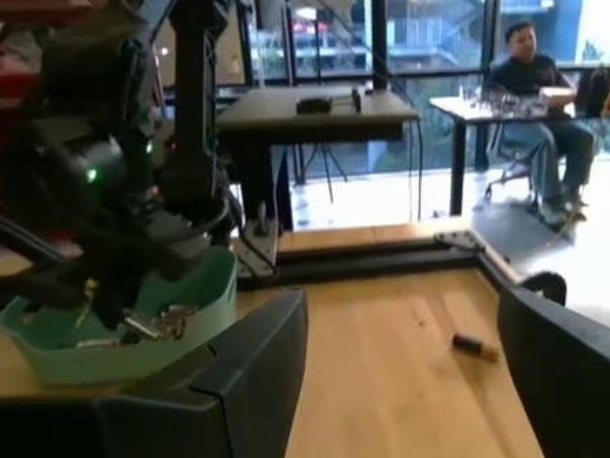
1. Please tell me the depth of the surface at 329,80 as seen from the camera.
333.3 centimeters
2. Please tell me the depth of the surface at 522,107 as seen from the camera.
221.6 centimeters
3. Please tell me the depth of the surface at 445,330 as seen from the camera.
48.2 centimeters
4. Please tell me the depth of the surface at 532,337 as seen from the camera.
8.2 centimeters
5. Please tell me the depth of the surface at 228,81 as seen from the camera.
280.0 centimeters
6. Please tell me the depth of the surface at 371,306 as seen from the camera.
54.4 centimeters
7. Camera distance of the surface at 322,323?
51.9 centimeters
